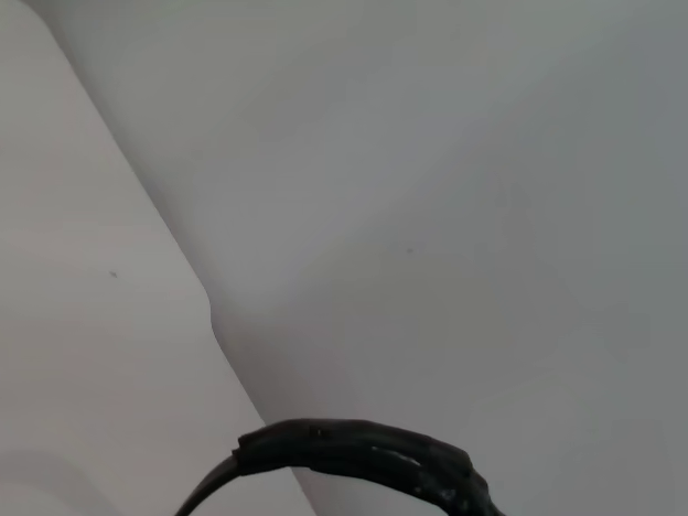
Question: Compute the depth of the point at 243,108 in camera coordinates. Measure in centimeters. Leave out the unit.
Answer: 58.8

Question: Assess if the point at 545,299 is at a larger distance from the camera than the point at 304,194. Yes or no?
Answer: no

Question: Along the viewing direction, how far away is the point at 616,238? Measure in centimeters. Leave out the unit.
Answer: 42.9

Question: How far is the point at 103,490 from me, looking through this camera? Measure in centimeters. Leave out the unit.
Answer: 33.3

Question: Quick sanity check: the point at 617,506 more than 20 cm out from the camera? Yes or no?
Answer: yes

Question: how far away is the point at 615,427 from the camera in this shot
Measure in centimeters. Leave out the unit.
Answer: 41.4

